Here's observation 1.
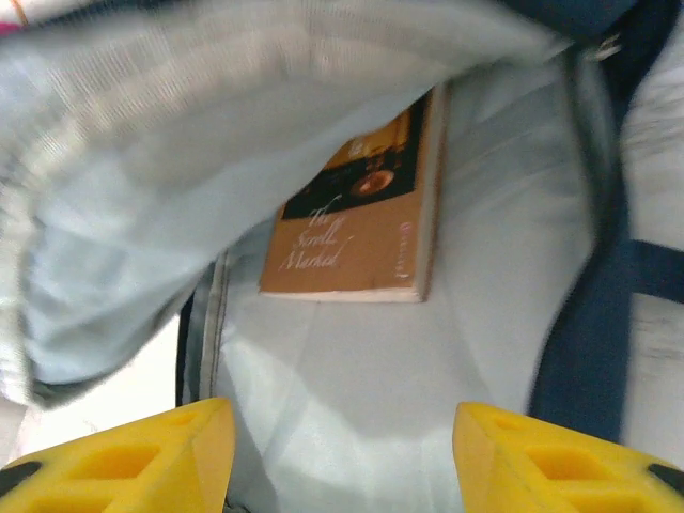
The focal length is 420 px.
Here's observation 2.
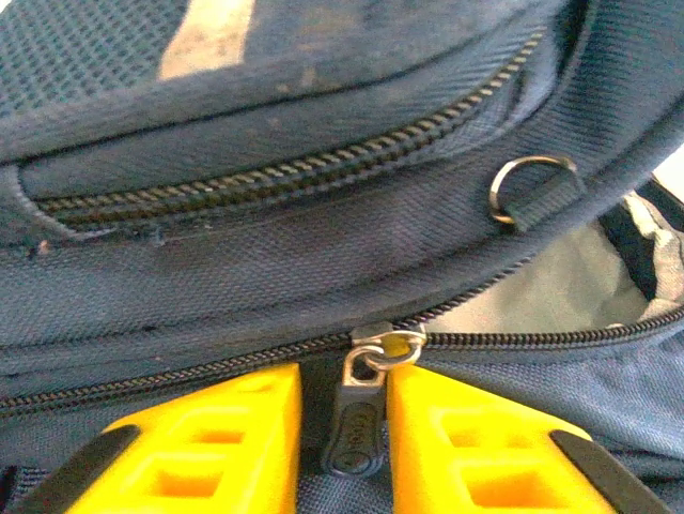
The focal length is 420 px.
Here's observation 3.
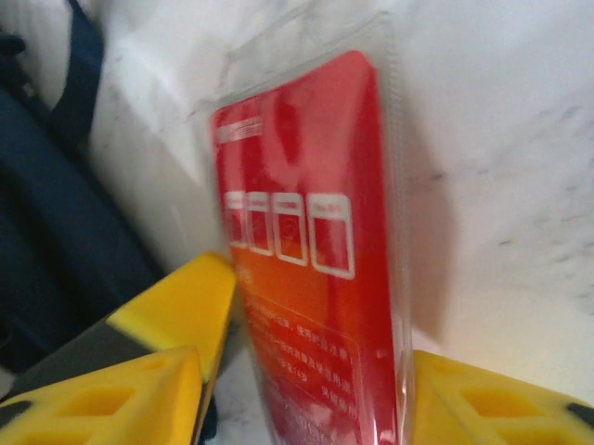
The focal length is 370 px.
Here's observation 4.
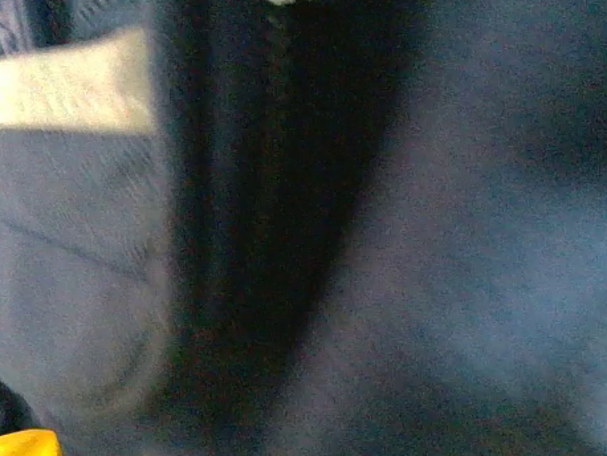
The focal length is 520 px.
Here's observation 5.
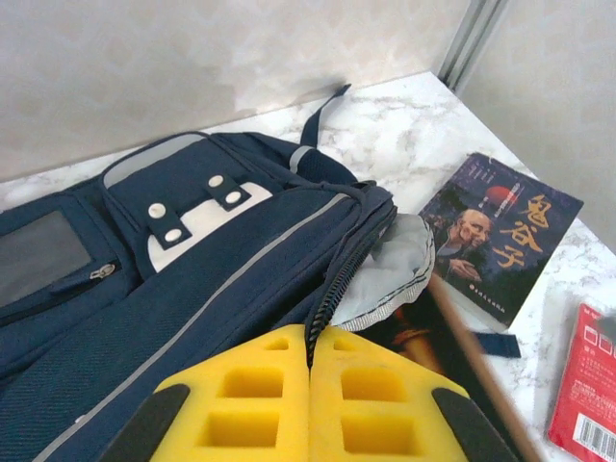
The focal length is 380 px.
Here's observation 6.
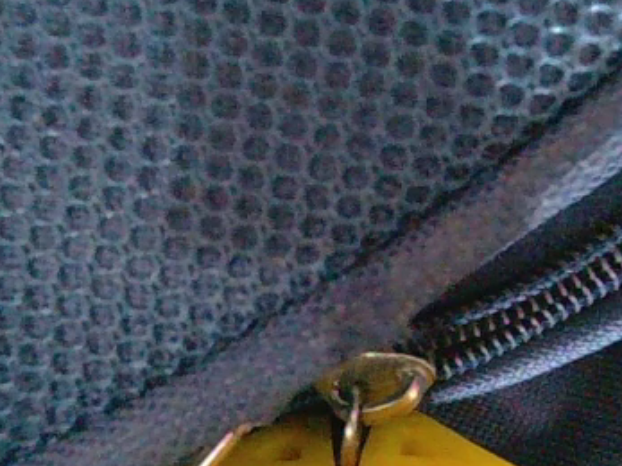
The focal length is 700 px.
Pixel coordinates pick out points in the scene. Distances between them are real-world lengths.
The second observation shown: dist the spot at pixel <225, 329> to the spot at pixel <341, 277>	26 mm.
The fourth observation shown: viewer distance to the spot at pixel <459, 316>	55 mm.
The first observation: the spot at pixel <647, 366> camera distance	199 mm.
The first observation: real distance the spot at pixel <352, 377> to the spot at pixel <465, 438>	207 mm.
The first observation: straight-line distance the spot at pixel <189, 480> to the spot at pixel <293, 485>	255 mm.
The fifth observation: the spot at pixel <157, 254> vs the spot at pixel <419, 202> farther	The spot at pixel <419, 202>.
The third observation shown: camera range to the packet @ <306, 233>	105 mm.
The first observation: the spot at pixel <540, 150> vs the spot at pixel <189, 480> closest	The spot at pixel <189, 480>.
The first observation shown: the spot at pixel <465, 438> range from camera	85 mm.
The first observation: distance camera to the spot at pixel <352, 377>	287 mm.
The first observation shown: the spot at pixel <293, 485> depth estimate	294 mm.
